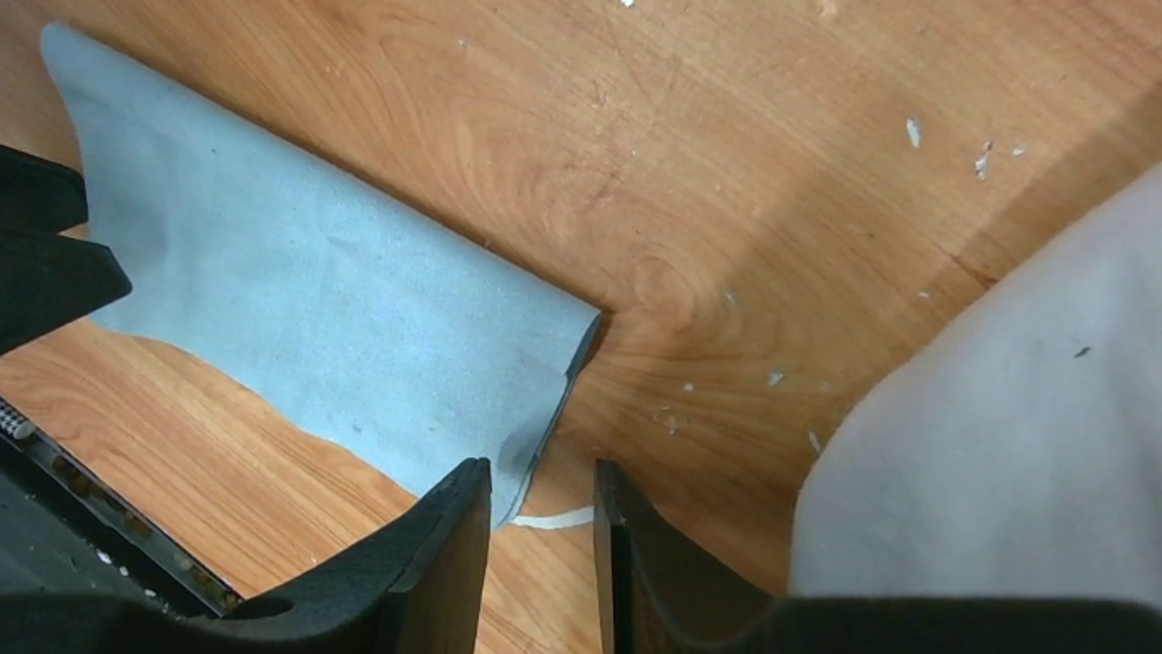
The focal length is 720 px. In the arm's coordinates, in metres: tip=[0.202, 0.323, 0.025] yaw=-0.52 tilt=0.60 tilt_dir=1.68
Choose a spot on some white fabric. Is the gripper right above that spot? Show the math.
White fabric: at (1053, 463)
Spot straight below the gripper: (554, 461)
Error right in the image ≈ 0.080 m
Error up in the image ≈ 0.033 m
Image right, in the arm's axes = (cos(yaw), sin(yaw)) = (cos(-0.52), sin(-0.52)) = (0.868, -0.497)
Image up, in the arm's axes = (-sin(yaw), cos(yaw)) = (0.497, 0.868)
Move = error right × image right + error up × image up = 0.080 × (0.868, -0.497) + 0.033 × (0.497, 0.868) = (0.086, -0.011) m
Target = tip + move = (0.202, 0.323) + (0.086, -0.011) = (0.288, 0.312) m
Length of the move = √(0.086² + (-0.011)²) = 0.087 m
Lined up (within 0.02 m)? 0.087 ≥ 0.02, so no
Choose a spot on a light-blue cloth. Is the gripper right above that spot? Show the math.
Light-blue cloth: at (411, 346)
Spot straight below the gripper: (554, 461)
Error right in the image ≈ -0.033 m
Error up in the image ≈ 0.023 m
Image right, in the arm's axes = (cos(yaw), sin(yaw)) = (cos(-0.52), sin(-0.52)) = (0.868, -0.497)
Image up, in the arm's axes = (-sin(yaw), cos(yaw)) = (0.497, 0.868)
Move = error right × image right + error up × image up = -0.033 × (0.868, -0.497) + 0.023 × (0.497, 0.868) = (-0.017, 0.036) m
Target = tip + move = (0.202, 0.323) + (-0.017, 0.036) = (0.185, 0.359) m
Length of the move = √((-0.017)² + 0.036²) = 0.040 m
Lined up (within 0.02 m)? 0.040 ≥ 0.02, so no
